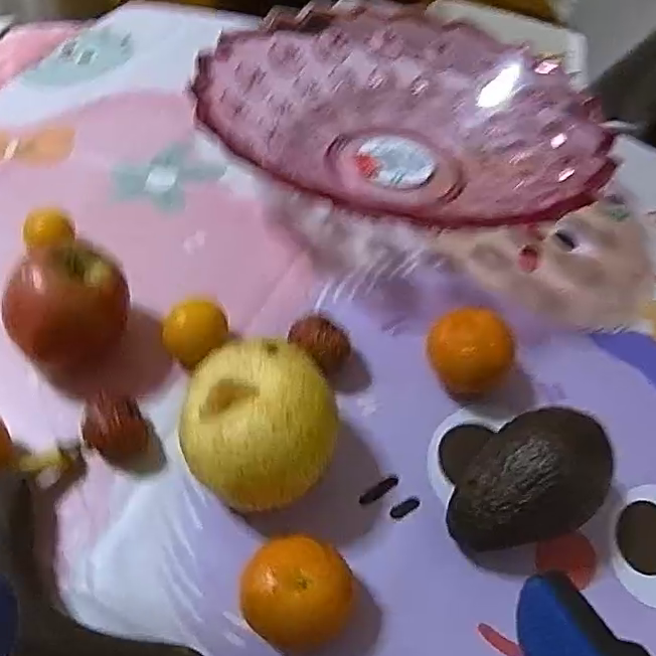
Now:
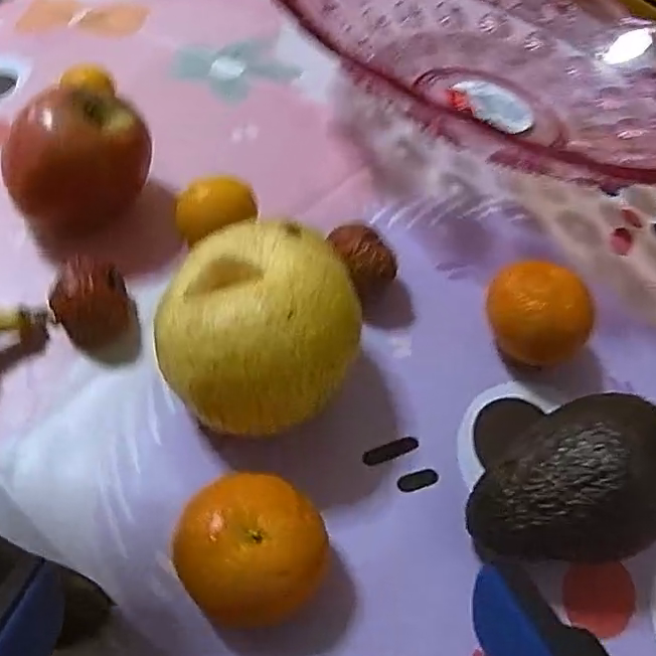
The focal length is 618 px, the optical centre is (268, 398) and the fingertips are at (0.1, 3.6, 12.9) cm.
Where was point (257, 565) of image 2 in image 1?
[308, 603]
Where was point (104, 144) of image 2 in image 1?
[91, 295]
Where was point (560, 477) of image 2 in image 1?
[510, 485]
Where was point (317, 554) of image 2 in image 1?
[347, 583]
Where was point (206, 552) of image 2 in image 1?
[269, 605]
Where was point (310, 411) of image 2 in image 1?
[314, 479]
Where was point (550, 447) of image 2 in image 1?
[498, 464]
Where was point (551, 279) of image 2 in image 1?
[476, 325]
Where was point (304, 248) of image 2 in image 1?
[283, 362]
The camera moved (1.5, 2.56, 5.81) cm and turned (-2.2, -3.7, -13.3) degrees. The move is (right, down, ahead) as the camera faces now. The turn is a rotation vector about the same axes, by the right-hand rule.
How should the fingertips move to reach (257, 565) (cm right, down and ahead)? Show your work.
In image 1: (308, 603)
Lens distortion: small
Without the rotation = (308, 603) rotated by (2.2, 3.7, 13.3) degrees = (302, 586)
Parallax in x = 302 - 257 = 45 px
Pixels from centre = 302 - 268 = 34 px
Depth = (focal length × move right - pixels from centre × move ahead) / parallax = (618 × 1.5 - 34 × 5.81) / 45 = (927 - 197.54) / 45 = 729.46 / 45 = 16.2 cm
Right of the camera = (x - centre x) × depth / focal length = (257 - 268) × 16.2 / 618 = -0.3 cm
Down from the camera = (y - centre y) × depth / focal length = (565 - 398) × 16.2 / 618 = 4.4 cm
Offset = (right, down, depth) - fingertips = (-0.3, 4.4, 16.2) - (0.1, 3.6, 12.9) = (-0.4, 0.8, 3.3) cm
Between the fingers? no
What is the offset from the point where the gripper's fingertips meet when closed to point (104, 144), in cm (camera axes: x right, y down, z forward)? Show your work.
In image 1: (91, 295)
Lens distortion: too large to triangulate
Estimated depth ≈ 21.8 cm
Right of the camera ≈ -6.3 cm
Down from the camera ≈ -9.8 cm
Offset = (right, down, depth) - fingertips = (-6.3, -9.8, 21.8) - (0.1, 3.6, 12.9) = (-6.4, -13.4, 8.9) cm
Between the fingers? no
